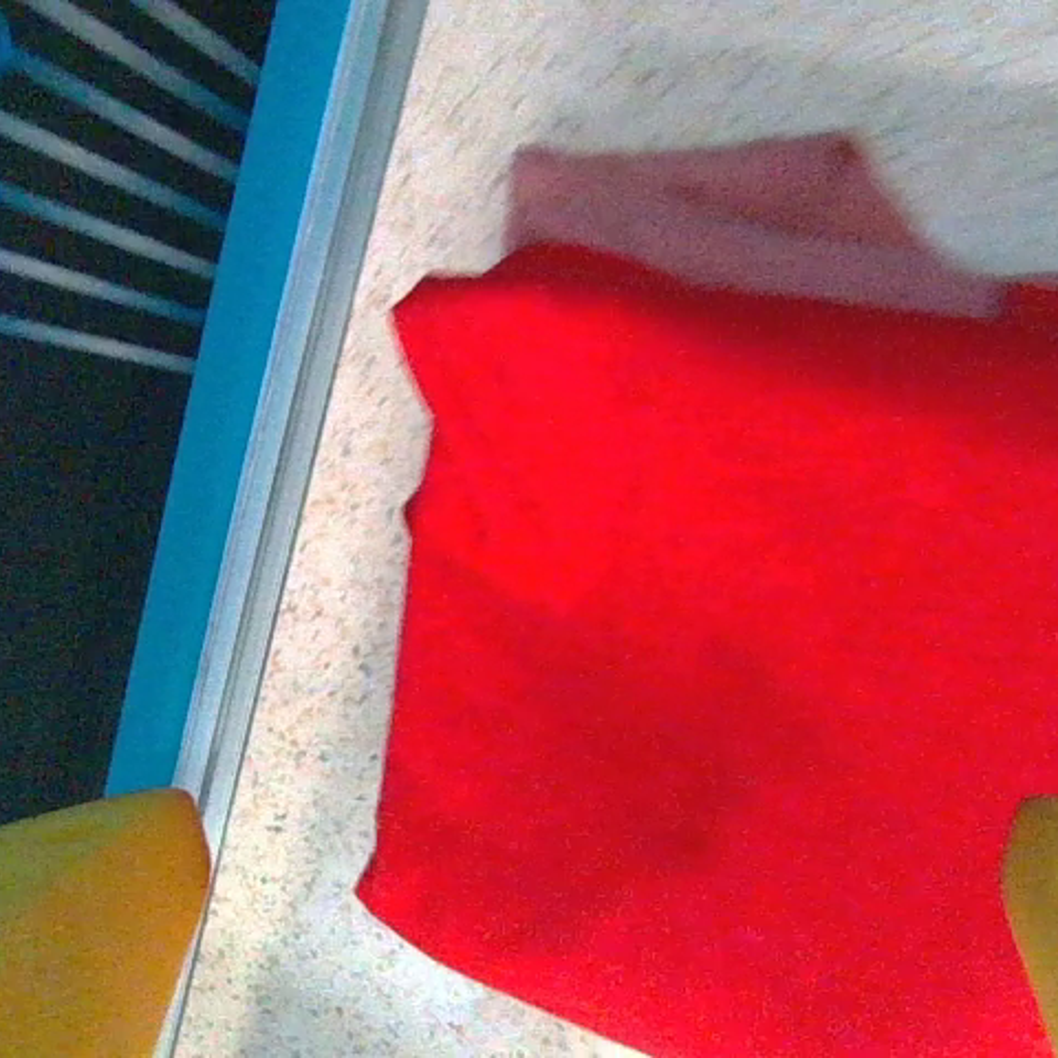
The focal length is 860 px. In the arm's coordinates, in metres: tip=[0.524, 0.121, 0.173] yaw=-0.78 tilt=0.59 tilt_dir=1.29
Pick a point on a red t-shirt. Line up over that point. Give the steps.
Red t-shirt: at (812, 640)
Where the gripper would land: (732, 710)
Error right in the image ≈ 0.016 m
Error up in the image ≈ 0.015 m
Image right, in the arm's axes = (cos(yaw), sin(yaw)) = (cos(-0.78), sin(-0.78)) = (0.711, -0.703)
Image up, in the arm's axes = (-sin(yaw), cos(yaw)) = (0.703, 0.711)
Move = error right · image right + error up · image up = 0.016 · (0.711, -0.703) + 0.015 · (0.703, 0.711) = (0.022, -0.001) m
Target = tip + move = (0.524, 0.121) + (0.022, -0.001) = (0.546, 0.120) m
Length of the move = √(0.022² + (-0.001)²) = 0.022 m
Lined up before the move (within 0.02 m)? 0.022 ≥ 0.02, so no
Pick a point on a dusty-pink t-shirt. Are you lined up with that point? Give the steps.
Dusty-pink t-shirt: at (721, 199)
Where the gripper would land: (732, 710)
Error right in the image ≈ -0.011 m
Error up in the image ≈ 0.126 m
Image right, in the arm's axes = (cos(yaw), sin(yaw)) = (cos(-0.78), sin(-0.78)) = (0.711, -0.703)
Image up, in the arm's axes = (-sin(yaw), cos(yaw)) = (0.703, 0.711)
Move = error right · image right + error up · image up = -0.011 · (0.711, -0.703) + 0.126 · (0.703, 0.711) = (0.081, 0.097) m
Target = tip + move = (0.524, 0.121) + (0.081, 0.097) = (0.605, 0.218) m
Length of the move = √(0.081² + 0.097²) = 0.126 m
Lined up (within 0.02 m)? 0.126 ≥ 0.02, so no
